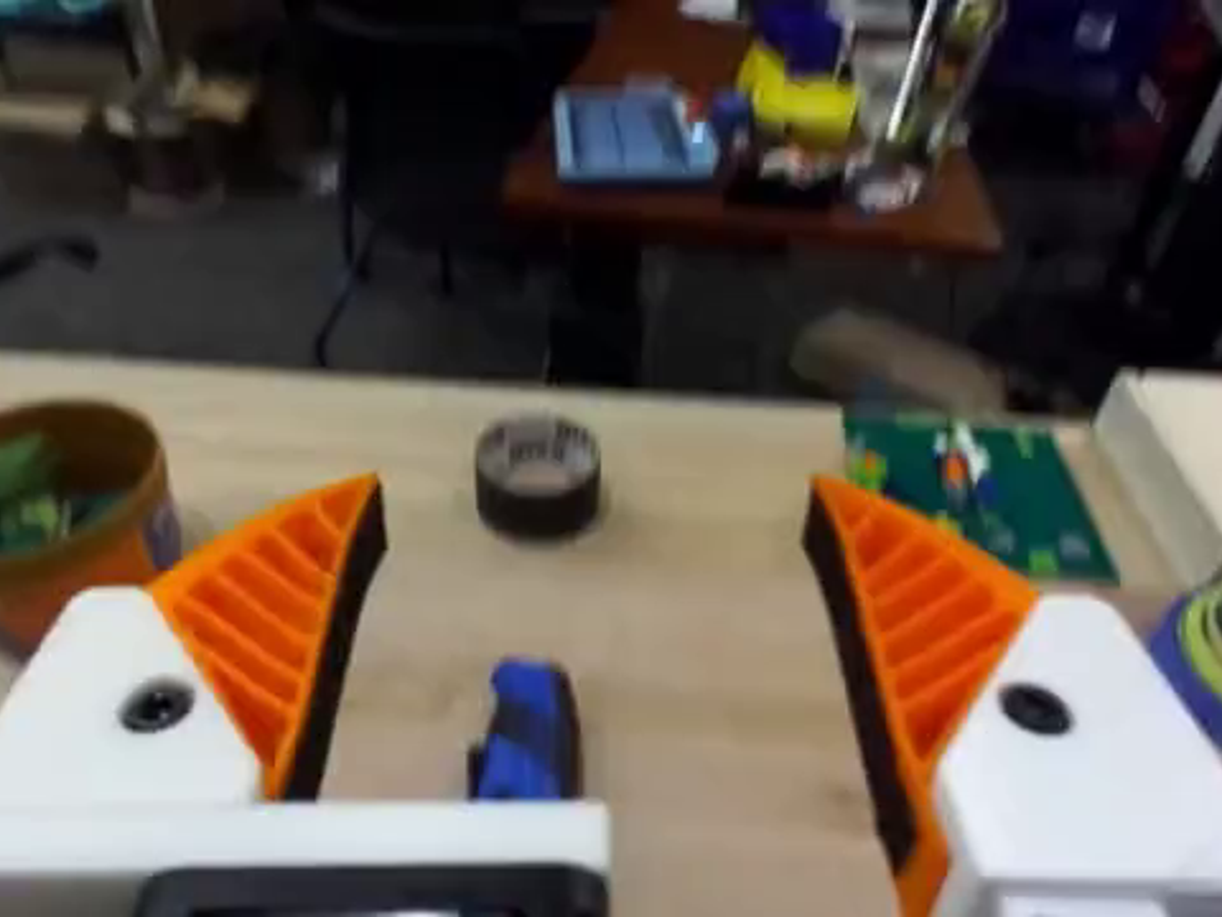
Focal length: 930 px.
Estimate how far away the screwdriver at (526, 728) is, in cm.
47.5
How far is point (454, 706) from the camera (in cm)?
52.2
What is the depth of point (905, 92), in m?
1.403
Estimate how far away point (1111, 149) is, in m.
3.620
